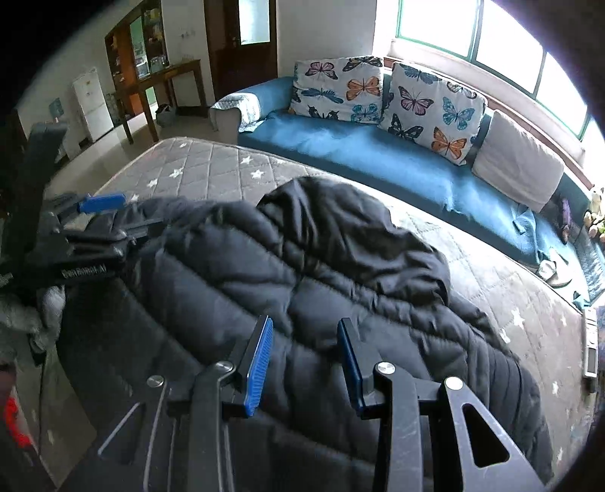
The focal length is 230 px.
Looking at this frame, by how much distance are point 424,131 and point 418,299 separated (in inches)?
53.98

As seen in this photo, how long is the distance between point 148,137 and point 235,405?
3.155m

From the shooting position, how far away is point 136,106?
7.305 ft

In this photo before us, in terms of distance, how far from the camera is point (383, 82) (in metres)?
1.084

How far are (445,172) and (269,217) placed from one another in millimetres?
1197

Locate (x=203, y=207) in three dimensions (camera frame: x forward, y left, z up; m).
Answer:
(0.179, 0.085, 0.047)

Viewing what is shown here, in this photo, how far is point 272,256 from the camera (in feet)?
0.536

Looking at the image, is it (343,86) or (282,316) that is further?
(343,86)

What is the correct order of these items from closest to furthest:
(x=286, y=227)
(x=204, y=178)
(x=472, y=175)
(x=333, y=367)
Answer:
(x=333, y=367) → (x=286, y=227) → (x=204, y=178) → (x=472, y=175)

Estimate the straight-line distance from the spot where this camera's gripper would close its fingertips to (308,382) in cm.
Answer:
3.2

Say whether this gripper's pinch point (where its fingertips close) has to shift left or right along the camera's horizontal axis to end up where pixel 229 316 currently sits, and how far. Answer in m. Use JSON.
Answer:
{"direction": "left", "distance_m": 0.047}

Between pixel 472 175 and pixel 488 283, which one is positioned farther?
pixel 472 175

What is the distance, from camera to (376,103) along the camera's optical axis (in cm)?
117.1

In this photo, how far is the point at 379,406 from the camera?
0.062 m

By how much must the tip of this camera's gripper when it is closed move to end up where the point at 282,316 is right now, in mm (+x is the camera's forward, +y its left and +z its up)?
(7, 15, 4)

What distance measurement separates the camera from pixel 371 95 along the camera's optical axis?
45.05 inches

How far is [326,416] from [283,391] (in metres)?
0.026

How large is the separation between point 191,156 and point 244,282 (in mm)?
383

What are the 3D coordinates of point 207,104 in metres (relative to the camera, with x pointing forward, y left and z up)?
(2.011, 1.105, 1.800)

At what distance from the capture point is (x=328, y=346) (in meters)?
0.126

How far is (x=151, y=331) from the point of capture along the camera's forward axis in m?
0.122

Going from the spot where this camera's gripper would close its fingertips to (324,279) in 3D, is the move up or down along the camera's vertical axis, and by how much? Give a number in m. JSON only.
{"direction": "up", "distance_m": 0.025}

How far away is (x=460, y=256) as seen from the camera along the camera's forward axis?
0.227 meters

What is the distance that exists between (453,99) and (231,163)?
1355mm

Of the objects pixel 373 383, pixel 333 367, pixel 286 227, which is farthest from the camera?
pixel 286 227

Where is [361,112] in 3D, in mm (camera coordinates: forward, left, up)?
(1221, -361, 955)

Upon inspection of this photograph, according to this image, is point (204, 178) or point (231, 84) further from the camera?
point (231, 84)
